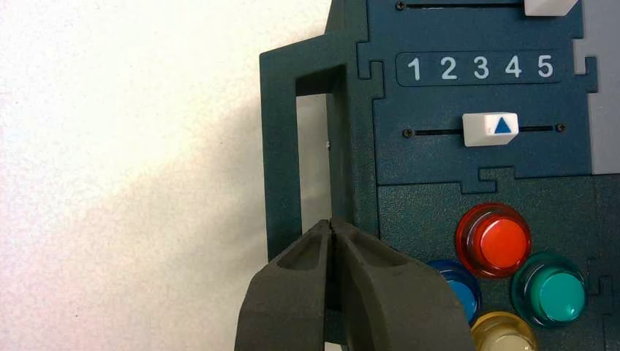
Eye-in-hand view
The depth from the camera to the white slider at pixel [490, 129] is 12 cm.
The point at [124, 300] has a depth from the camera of 21 cm.
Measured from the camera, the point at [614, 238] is 14 cm away.
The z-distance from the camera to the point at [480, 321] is 13 cm.
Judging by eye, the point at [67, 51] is 21 cm from the camera.
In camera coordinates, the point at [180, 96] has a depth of 21 cm.
